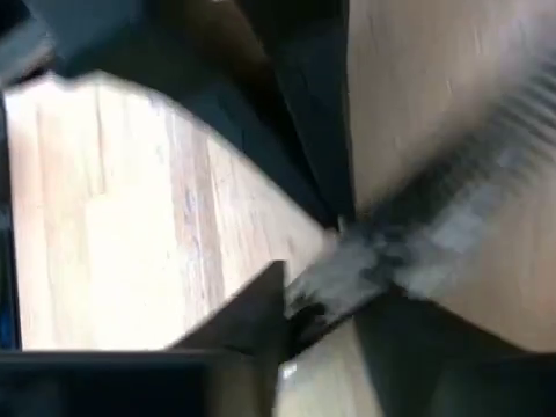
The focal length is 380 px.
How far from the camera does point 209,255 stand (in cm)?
14.5

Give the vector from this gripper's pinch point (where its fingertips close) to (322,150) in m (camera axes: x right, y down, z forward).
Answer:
(0.001, -0.035, -0.007)

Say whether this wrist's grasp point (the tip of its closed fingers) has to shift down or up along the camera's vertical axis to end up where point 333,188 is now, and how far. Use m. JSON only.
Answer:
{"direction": "up", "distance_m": 0.025}

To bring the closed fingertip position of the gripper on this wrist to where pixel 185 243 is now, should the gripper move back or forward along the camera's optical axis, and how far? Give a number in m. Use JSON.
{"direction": "forward", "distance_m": 0.044}

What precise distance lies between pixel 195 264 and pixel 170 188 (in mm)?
35

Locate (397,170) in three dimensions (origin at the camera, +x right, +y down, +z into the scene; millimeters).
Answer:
(33, -10, 103)

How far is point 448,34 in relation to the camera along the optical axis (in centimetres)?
9.6

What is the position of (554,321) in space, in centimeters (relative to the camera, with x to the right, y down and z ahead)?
(6.1, 2.5, 8.2)

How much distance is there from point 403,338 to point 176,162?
0.118m

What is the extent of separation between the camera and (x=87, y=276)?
197mm

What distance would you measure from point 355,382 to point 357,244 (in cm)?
4.1

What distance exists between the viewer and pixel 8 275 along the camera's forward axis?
24.6cm

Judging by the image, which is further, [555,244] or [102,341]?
[102,341]

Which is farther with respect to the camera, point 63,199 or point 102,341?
point 63,199

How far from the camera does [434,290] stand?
0.096m

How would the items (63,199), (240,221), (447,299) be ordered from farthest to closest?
(63,199), (240,221), (447,299)

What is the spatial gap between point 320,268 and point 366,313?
0.027 m

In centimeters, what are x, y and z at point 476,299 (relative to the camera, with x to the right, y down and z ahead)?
(4.9, 2.2, 9.1)

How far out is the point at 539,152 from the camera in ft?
0.278

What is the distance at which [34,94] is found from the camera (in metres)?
0.237

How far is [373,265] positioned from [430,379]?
0.046m

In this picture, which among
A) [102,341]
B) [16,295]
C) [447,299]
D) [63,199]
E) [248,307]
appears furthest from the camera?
[16,295]

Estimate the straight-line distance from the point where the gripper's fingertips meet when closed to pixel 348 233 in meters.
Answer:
0.015

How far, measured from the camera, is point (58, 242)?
0.710 ft

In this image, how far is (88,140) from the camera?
0.650 feet

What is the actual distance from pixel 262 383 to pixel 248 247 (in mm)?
73
